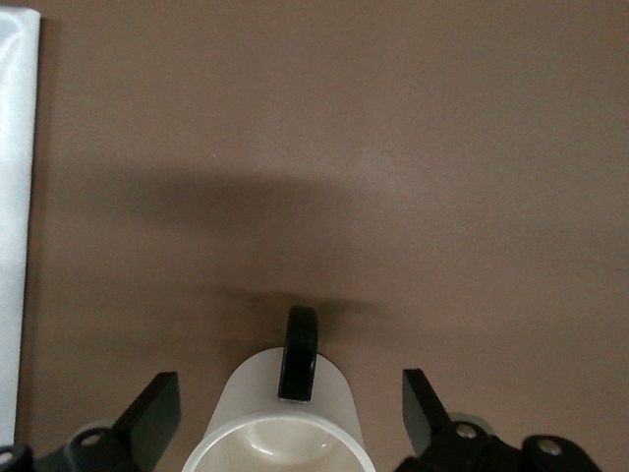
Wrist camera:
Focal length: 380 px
Q: Depth to the spot at pixel column 373, row 367, please. (in centimetres)
A: around 26.1 centimetres
Q: Depth of the spot at pixel column 19, row 360 from the viewer? (in centimetres)
A: around 25.4 centimetres
Q: Work out how far the spot at pixel column 138, row 66 is from the camera's viewpoint. (in centimetres)
A: around 23.3 centimetres
Q: What depth does the camera see the spot at pixel column 17, row 62 at? (in centimetres)
A: around 23.0 centimetres
Q: Estimate the camera's range to the spot at pixel column 47, row 64. (in centimetres)
A: around 23.2 centimetres
Q: I'd like the distance from the camera to the spot at pixel column 58, row 382. (in centimetres)
A: around 25.7 centimetres
